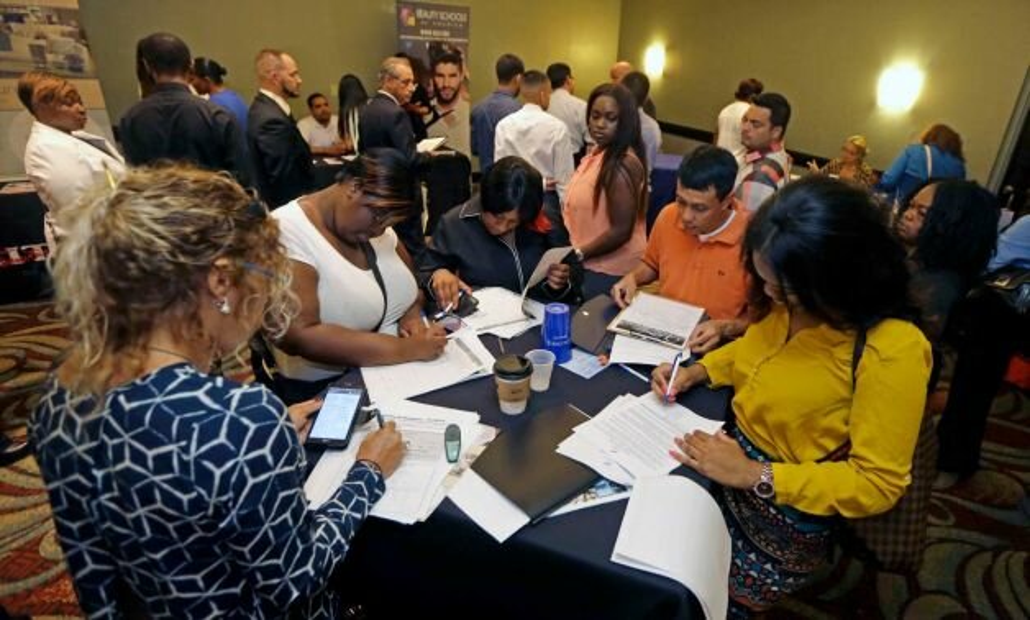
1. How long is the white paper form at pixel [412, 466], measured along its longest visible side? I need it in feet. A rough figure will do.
~1 ft
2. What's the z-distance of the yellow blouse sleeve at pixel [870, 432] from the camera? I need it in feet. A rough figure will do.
~4 ft
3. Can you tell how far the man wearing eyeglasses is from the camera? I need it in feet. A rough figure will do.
~11 ft
